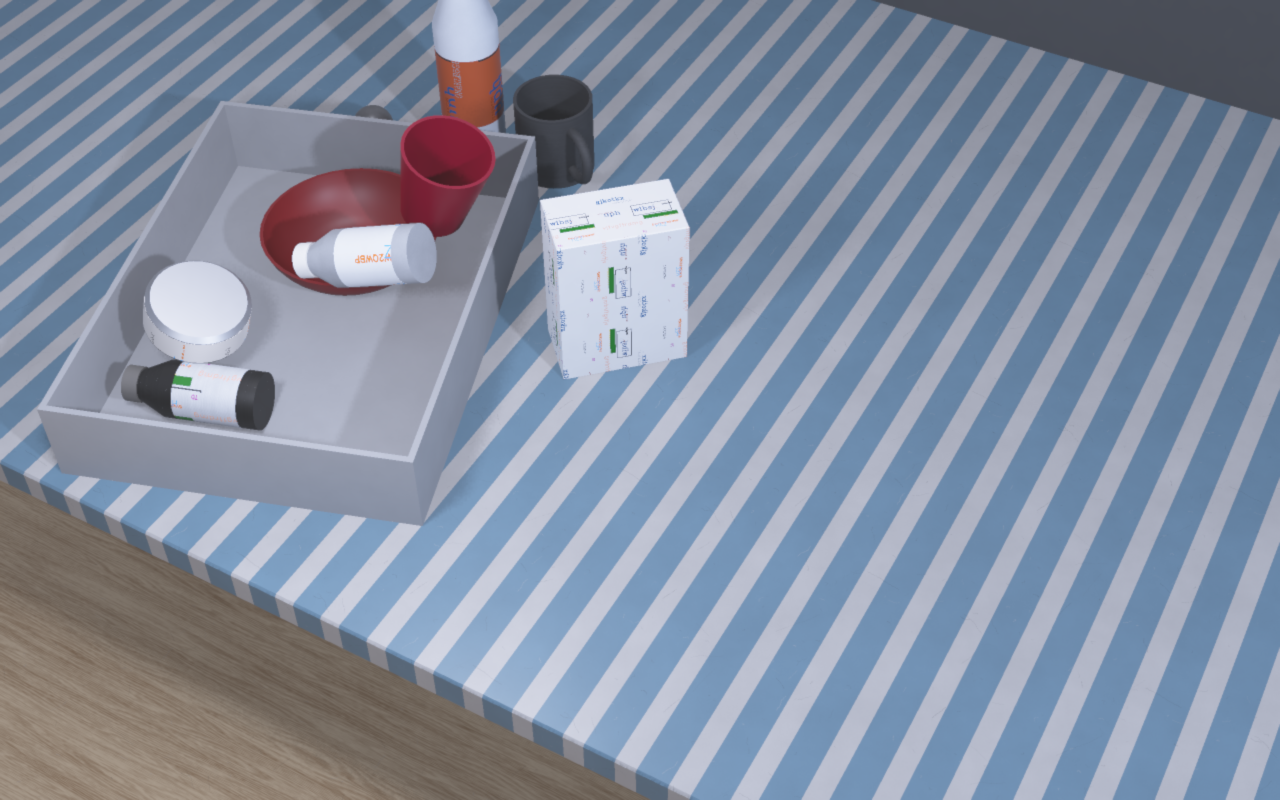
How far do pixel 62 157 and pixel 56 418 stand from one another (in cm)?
42.7

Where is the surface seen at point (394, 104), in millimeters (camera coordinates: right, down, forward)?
(-246, -296, 1682)

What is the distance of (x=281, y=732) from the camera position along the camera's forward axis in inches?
81.94

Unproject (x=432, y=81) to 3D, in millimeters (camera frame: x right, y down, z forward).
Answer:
(-211, -324, 1708)

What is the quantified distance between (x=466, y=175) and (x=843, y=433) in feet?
1.324

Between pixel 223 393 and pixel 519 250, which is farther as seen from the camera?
pixel 519 250

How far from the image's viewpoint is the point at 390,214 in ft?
5.052

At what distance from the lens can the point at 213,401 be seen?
1345mm

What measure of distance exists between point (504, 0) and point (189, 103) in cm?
35.6

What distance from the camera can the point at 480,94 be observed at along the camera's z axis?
156.4 centimetres

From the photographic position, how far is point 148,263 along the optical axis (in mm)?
1443

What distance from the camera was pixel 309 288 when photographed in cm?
144.9

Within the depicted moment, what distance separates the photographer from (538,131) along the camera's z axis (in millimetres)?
1544

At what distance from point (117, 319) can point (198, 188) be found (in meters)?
0.182

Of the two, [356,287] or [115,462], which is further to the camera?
[356,287]

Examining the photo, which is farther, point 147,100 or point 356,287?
point 147,100

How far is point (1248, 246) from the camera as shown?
5.016 feet
